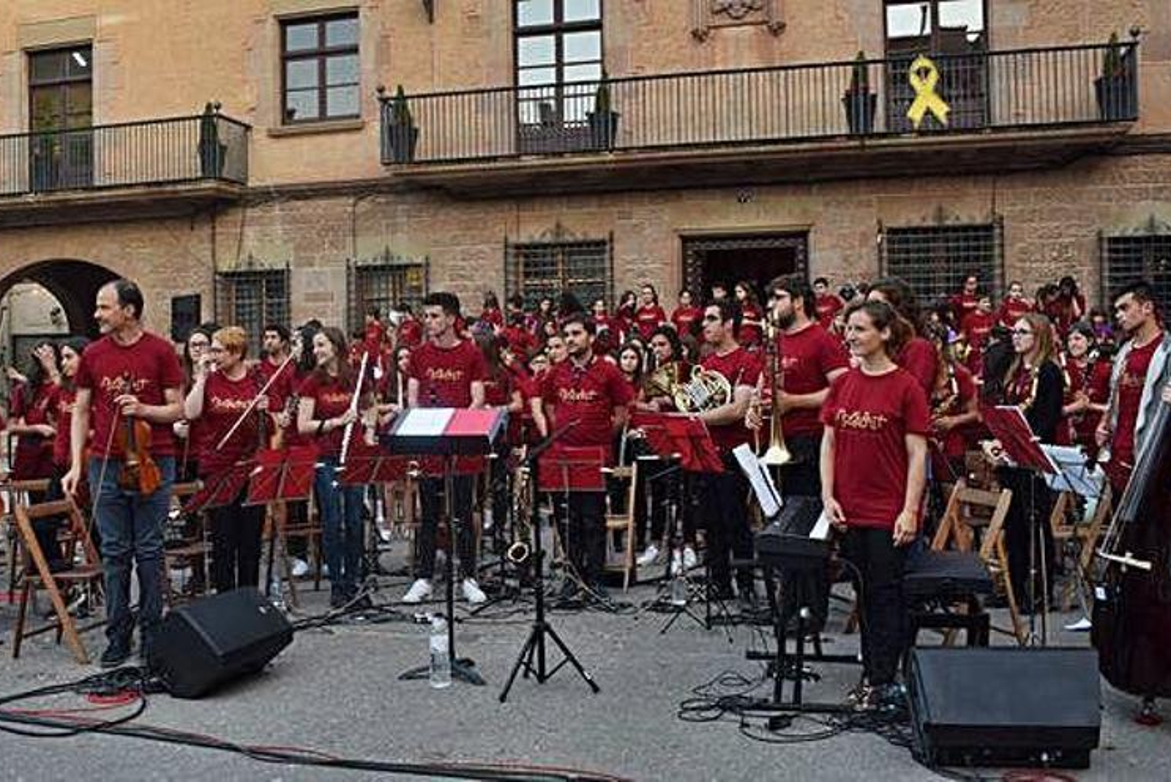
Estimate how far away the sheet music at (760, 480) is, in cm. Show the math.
Edges: (741, 444), (776, 514)
True size ~ 41.3 cm
Apparent size = sqrt((776 - 741)**2 + (514 - 444)**2) = 78 px
Focal length ~ 1230 px
Distance from the camera = focal length * true size / apparent size = 1230 * 41.3 / 78 = 651.3 cm
